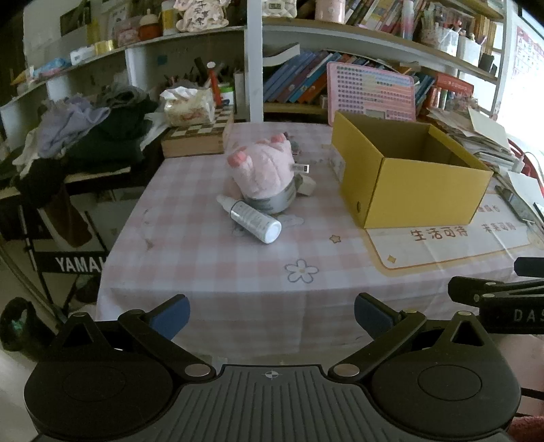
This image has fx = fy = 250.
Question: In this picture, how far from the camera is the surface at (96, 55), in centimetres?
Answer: 53.7 cm

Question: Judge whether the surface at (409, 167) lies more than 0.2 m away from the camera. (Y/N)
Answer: Y

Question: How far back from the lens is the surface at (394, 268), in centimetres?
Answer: 31.1 cm

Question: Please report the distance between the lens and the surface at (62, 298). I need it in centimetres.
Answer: 94.8 cm

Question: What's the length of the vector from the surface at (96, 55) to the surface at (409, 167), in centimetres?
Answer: 97.2 cm

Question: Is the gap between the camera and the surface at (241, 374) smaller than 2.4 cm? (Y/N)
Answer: N

